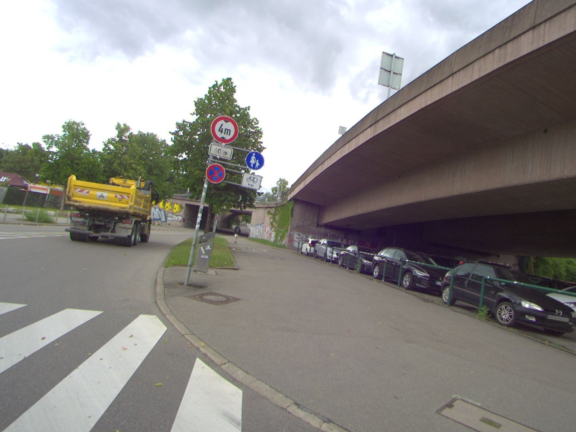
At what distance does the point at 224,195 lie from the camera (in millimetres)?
19511

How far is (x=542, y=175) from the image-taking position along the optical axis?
1252cm

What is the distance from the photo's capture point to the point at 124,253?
1396 cm

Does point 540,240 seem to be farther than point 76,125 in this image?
No

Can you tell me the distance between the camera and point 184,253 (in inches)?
560

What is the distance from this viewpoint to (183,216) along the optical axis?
229 feet

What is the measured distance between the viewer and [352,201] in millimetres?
30818

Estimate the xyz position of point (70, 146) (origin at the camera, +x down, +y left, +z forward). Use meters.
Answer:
(-6.87, 22.42, 38.47)

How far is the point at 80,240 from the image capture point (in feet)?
52.6

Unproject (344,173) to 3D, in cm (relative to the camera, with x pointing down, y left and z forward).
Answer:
(-294, -410, 2543)

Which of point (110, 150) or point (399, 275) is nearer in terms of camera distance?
point (399, 275)

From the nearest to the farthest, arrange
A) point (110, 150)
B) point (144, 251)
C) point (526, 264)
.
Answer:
point (144, 251)
point (526, 264)
point (110, 150)

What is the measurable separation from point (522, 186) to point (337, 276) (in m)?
7.98

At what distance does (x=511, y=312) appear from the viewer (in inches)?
310

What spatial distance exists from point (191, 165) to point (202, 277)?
10.7 metres

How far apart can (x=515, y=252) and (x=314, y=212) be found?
73.8ft

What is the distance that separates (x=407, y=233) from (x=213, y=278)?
37159 mm

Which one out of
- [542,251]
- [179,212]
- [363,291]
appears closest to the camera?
[363,291]

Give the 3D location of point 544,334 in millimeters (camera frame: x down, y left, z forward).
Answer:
(2698, -6060, 7971)

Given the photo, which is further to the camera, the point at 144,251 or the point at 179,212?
the point at 179,212

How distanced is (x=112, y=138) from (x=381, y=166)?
135 feet

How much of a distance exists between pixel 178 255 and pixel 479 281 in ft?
33.2

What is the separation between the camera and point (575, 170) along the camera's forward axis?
11.4 metres
